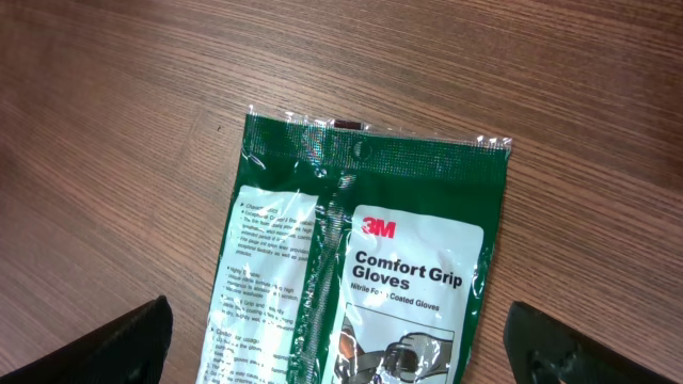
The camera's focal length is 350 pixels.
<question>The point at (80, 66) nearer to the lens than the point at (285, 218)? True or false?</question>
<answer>False.</answer>
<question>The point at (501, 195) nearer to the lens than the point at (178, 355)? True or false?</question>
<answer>True.</answer>
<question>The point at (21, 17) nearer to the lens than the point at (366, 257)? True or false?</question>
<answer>False.</answer>
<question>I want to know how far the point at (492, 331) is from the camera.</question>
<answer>~15.8 centimetres.</answer>
